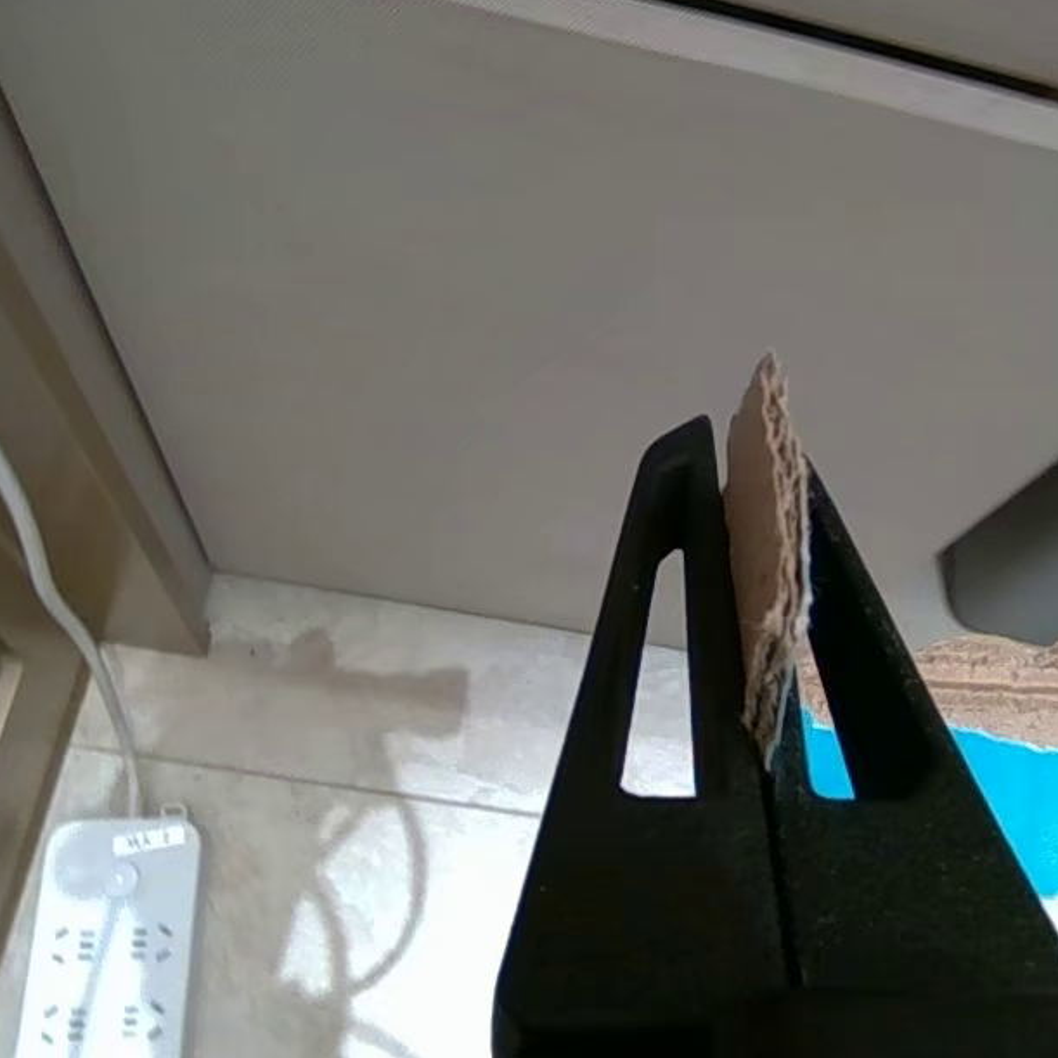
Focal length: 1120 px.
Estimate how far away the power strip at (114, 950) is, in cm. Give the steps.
Actual size ≈ 9.0 cm
Edge pixels: (32, 943), (189, 957)
Size in pixels = √((189 − 32)² + (957 − 943)²) = 158 px
Distance from the camera = focal length × actual size / size in pixels = 1120 × 9.0 / 158 = 63.8 cm
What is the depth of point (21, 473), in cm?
48.9
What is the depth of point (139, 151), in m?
0.374
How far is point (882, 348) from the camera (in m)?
0.428
